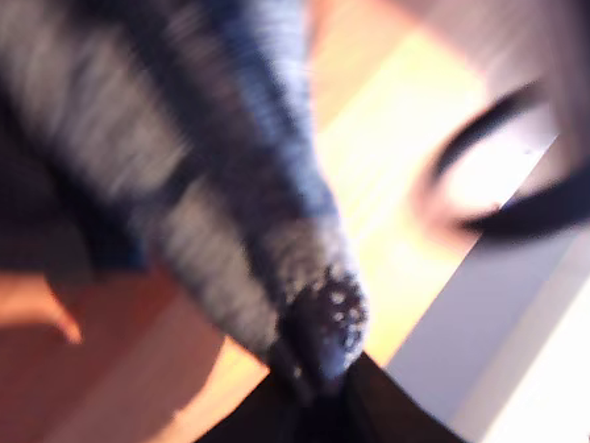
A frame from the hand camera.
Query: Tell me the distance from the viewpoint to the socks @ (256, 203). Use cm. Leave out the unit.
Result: 11.1
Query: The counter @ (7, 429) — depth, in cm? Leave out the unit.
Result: 14.2
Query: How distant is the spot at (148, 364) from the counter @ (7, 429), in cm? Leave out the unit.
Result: 3.5
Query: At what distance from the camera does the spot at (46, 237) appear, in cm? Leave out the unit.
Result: 14.0
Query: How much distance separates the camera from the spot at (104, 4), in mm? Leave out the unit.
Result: 112
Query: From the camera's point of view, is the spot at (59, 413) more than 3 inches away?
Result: Yes
